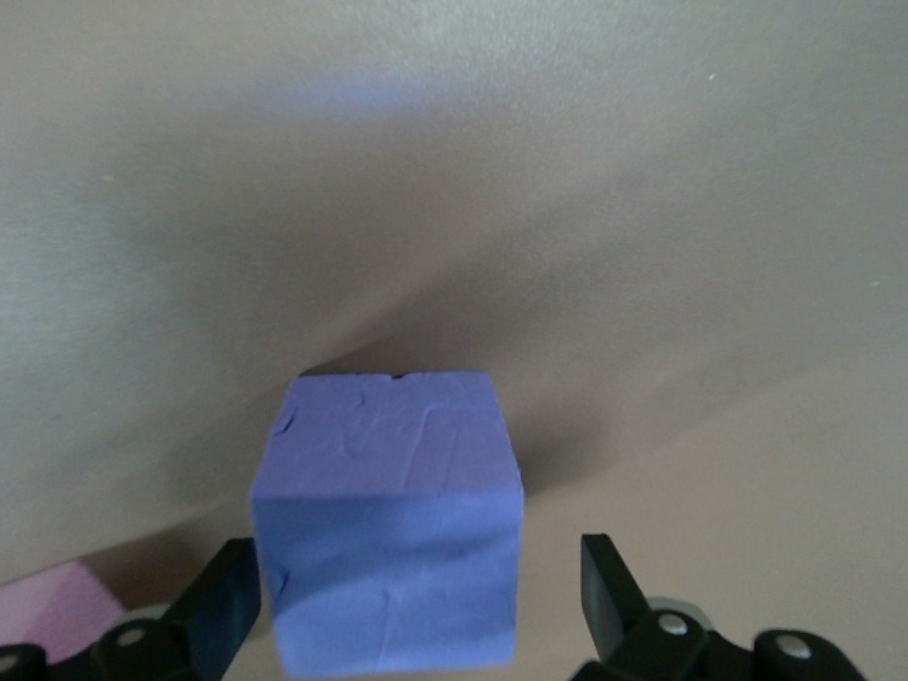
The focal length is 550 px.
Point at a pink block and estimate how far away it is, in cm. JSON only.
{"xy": [58, 609], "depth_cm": 18.0}
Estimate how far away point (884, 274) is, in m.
0.17
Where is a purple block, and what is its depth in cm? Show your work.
Location: (389, 493)
Opposite edges: (256, 529), (521, 515)
Size in the image = √((521 - 256)² + (529 - 515)²) = 265 px
Real size ≈ 5.8 cm
Depth = focal length × real size / size in the image = 550 × 5.8 / 265 = 12.0 cm
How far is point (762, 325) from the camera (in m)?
0.18
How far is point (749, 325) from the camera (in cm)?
17.6
